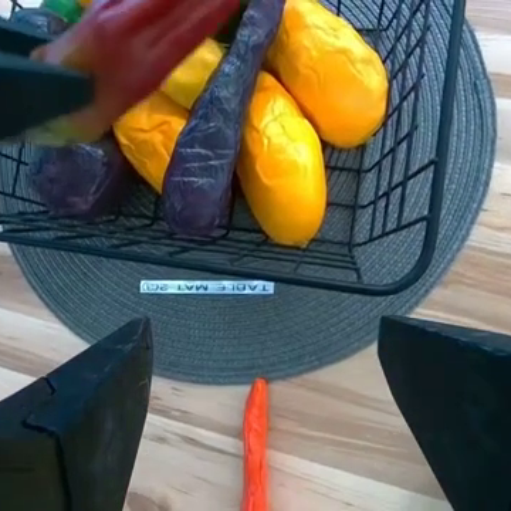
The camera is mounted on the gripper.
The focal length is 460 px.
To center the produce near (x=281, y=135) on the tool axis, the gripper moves 0.022 metres right and 0.028 metres up.
